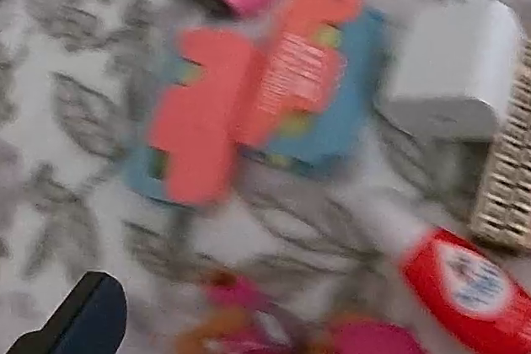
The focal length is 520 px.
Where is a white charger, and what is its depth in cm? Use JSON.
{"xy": [448, 88], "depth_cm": 16.3}
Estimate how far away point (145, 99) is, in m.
0.215
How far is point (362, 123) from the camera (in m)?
0.197
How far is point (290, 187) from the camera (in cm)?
19.1
